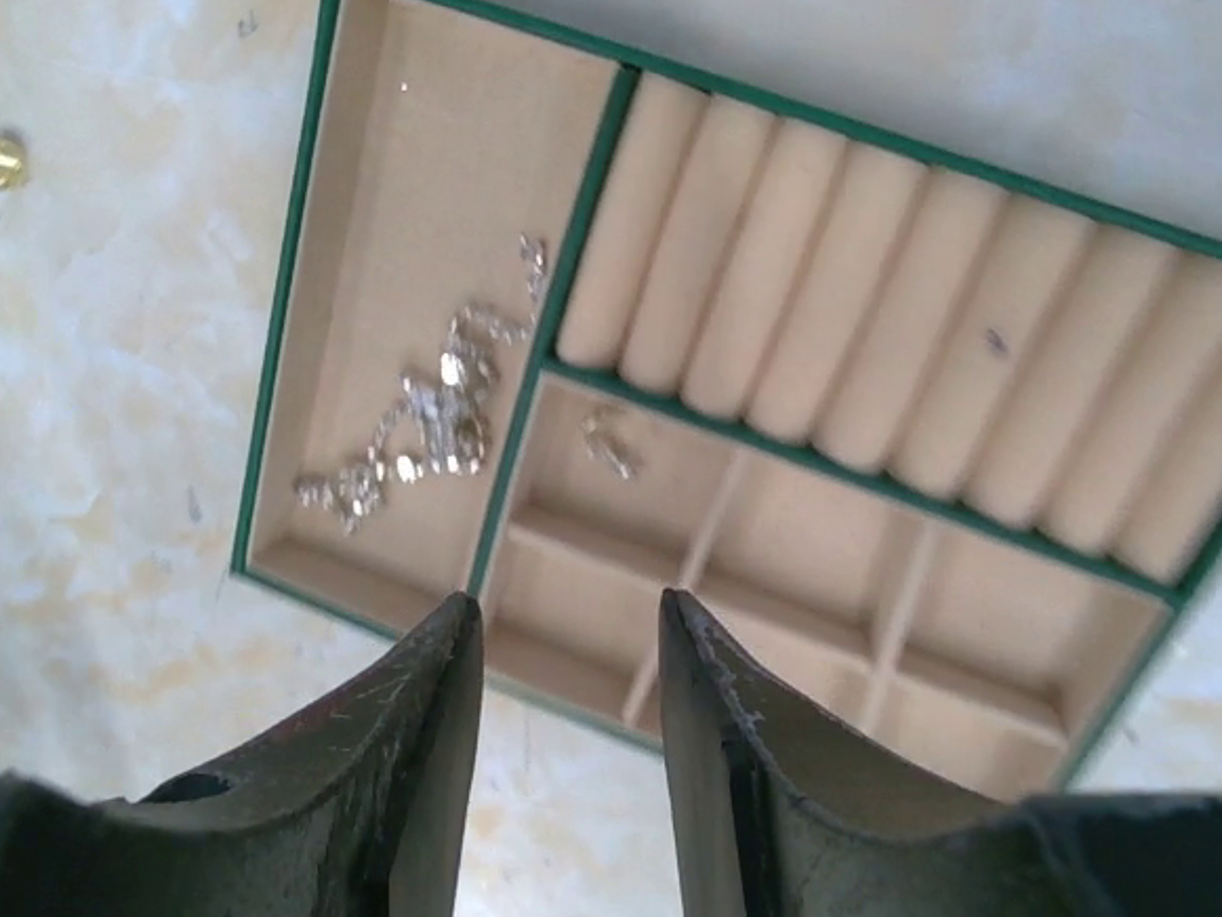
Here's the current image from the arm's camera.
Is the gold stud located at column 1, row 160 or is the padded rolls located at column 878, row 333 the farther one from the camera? the gold stud
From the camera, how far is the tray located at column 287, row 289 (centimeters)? 21.5 centimeters
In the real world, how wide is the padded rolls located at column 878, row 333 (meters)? 0.014 meters
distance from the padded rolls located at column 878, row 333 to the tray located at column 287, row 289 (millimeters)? 135 millimeters
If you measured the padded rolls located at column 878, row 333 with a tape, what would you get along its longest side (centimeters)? 6.1 centimeters
